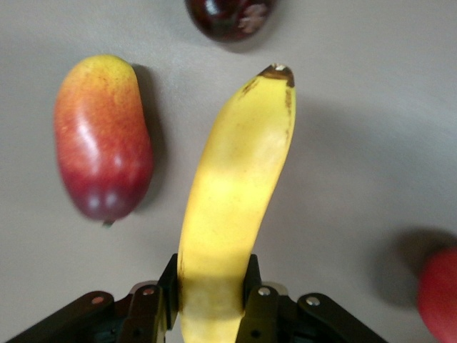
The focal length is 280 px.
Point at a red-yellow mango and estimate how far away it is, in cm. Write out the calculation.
Pixel: (102, 136)
Edges: (83, 60), (118, 218)
Size in the image = sqrt((118 - 83)^2 + (218 - 60)^2) = 162 px
Real size ≈ 11.2 cm
Distance = focal length * real size / size in the image = 280 * 11.2 / 162 = 19.4 cm
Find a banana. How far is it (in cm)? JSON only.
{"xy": [240, 179], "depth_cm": 11.2}
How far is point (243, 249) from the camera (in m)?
0.12
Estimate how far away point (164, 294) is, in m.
0.12
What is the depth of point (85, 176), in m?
0.18
